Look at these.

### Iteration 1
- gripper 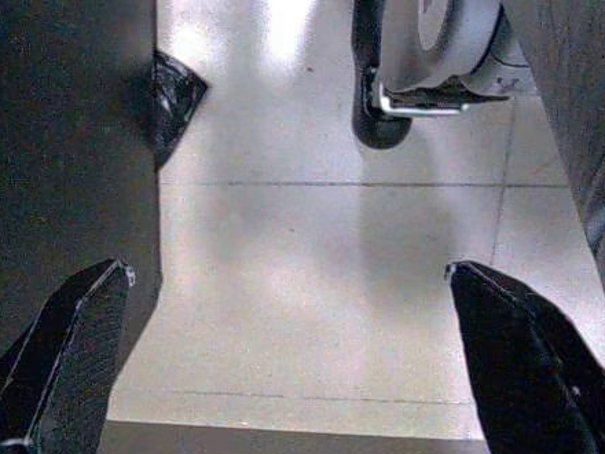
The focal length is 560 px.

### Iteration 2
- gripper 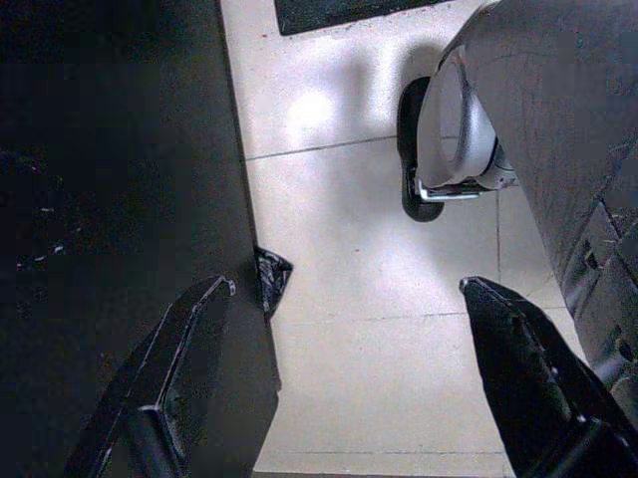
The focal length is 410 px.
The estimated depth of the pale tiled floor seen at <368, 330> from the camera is 70 cm.
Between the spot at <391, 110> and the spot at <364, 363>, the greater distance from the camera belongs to the spot at <364, 363>.
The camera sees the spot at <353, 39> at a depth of 54 cm.
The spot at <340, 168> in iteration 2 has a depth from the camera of 61 cm.
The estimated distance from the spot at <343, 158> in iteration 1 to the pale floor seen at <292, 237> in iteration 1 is 11 cm.
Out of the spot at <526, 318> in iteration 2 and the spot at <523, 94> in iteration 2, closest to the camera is the spot at <526, 318> in iteration 2.
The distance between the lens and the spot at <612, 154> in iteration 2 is 10 cm.
